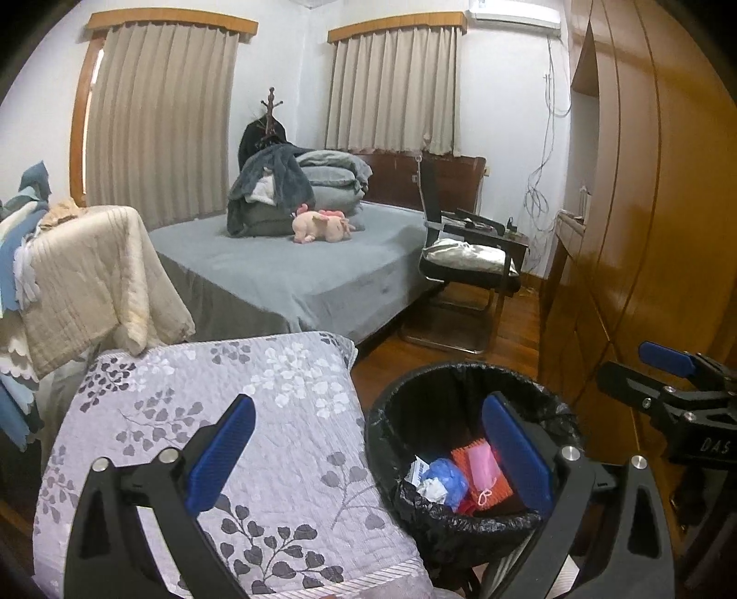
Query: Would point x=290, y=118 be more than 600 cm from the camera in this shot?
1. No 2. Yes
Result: 1
